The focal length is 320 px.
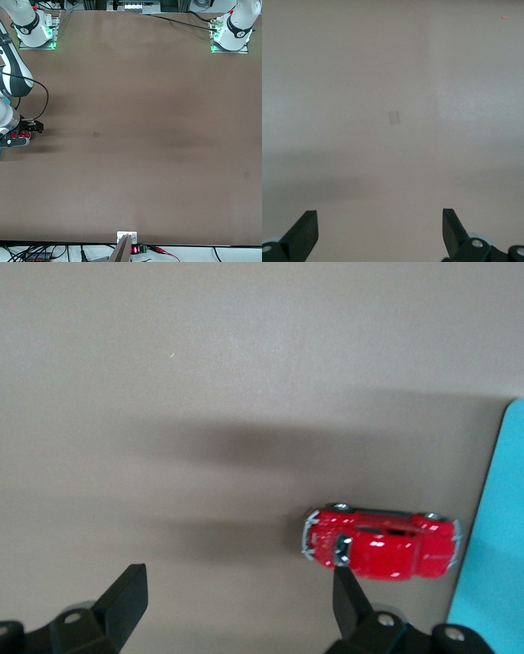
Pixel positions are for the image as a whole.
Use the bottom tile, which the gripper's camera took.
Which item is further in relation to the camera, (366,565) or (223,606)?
(223,606)

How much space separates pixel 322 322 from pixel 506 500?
172 millimetres

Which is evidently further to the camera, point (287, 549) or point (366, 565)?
point (287, 549)

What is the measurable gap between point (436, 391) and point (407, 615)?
0.599 ft

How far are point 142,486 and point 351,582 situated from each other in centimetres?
17.9

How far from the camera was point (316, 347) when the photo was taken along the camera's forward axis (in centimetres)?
22.4

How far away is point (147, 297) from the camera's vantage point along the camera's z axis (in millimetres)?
220

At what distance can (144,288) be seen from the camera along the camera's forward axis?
0.720 feet

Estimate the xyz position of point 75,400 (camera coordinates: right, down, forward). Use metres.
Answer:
(-0.141, -0.044, 0.235)

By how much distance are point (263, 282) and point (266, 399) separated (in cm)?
8.0

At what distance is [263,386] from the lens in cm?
23.0

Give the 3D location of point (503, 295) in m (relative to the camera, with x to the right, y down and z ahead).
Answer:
(0.163, -0.112, 0.214)

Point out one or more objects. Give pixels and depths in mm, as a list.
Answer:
- red beetle toy (381, 543): 214 mm

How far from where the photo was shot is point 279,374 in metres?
0.228

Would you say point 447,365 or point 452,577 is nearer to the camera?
point 447,365

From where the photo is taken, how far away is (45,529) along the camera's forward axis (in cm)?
25.5

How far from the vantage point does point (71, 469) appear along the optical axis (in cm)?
24.5

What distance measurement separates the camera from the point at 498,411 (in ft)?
0.750
